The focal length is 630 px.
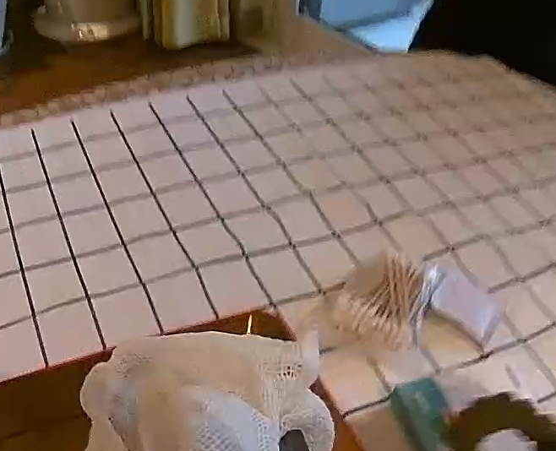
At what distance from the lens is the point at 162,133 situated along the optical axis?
56.6 cm

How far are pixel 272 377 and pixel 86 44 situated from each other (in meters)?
1.78

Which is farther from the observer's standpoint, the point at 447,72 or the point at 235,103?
the point at 447,72

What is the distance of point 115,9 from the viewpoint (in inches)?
67.81

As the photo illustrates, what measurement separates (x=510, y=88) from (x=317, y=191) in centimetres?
35.1

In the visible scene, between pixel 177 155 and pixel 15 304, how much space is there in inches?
7.94

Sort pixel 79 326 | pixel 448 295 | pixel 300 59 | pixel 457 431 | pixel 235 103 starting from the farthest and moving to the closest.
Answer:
1. pixel 300 59
2. pixel 235 103
3. pixel 448 295
4. pixel 79 326
5. pixel 457 431

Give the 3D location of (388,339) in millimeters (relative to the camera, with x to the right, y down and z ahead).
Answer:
(72, 73, 403)

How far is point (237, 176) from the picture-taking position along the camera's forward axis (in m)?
0.53

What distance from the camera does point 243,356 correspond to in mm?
150

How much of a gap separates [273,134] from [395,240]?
6.41 inches

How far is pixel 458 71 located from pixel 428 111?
0.12m

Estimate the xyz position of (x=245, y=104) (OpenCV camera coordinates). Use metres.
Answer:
(-0.031, -0.120, 0.616)

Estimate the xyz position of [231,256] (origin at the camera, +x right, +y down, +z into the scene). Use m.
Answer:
(-0.034, 0.022, 0.456)

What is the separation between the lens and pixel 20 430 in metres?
0.31

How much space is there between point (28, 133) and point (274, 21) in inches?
52.91

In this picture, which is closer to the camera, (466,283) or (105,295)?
(105,295)

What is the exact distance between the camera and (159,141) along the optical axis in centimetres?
55.7

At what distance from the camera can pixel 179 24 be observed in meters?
1.66

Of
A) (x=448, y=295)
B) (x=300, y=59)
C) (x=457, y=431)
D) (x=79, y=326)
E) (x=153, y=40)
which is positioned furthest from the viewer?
(x=153, y=40)

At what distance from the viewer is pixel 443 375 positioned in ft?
1.21

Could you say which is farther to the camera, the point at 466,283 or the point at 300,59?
the point at 300,59

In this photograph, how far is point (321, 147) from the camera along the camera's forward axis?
57.2 centimetres
